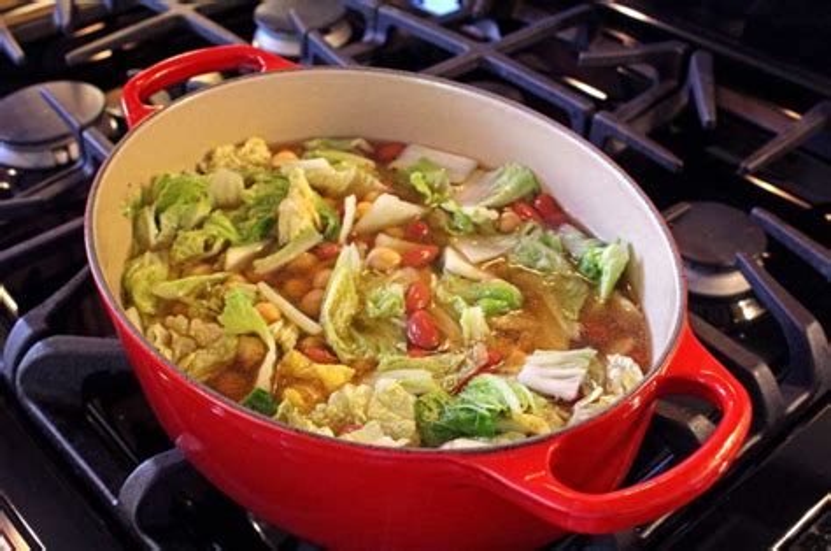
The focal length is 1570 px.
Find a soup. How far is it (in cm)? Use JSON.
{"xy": [381, 292], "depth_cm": 83.7}
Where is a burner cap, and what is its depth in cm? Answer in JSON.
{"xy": [716, 248], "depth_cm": 88.0}
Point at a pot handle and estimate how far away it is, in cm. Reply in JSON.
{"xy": [647, 493], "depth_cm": 65.6}
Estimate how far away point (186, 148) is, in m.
0.877
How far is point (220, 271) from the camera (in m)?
0.853
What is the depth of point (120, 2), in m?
1.055
